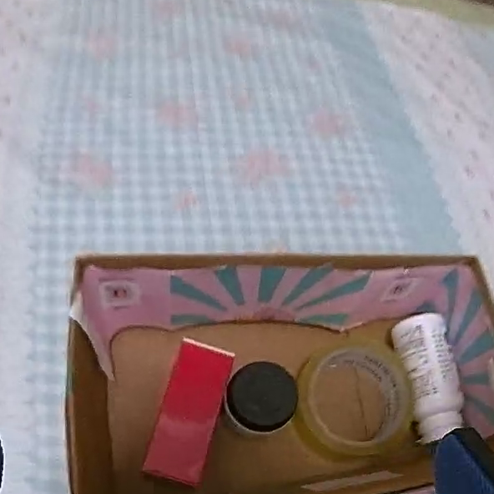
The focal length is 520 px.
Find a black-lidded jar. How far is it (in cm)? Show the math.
Location: (260, 399)
Opposite edges: (226, 397), (298, 397)
Size in the image = 298 - 226 = 72 px
Real size ≈ 5.2 cm
Distance = focal length × real size / size in the image = 520 × 5.2 / 72 = 37.6 cm
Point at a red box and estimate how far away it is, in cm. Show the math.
Location: (185, 424)
Opposite edges: (169, 480), (207, 345)
Size in the image = √((207 - 169)² + (480 - 345)²) = 140 px
Real size ≈ 10.0 cm
Distance = focal length × real size / size in the image = 520 × 10.0 / 140 = 37.1 cm
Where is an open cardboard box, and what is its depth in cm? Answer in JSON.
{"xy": [88, 441], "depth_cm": 31.1}
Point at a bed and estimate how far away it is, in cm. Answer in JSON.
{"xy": [221, 123], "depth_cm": 52.8}
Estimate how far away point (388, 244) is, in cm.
48.7
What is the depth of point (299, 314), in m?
0.401
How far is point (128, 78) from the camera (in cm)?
54.5
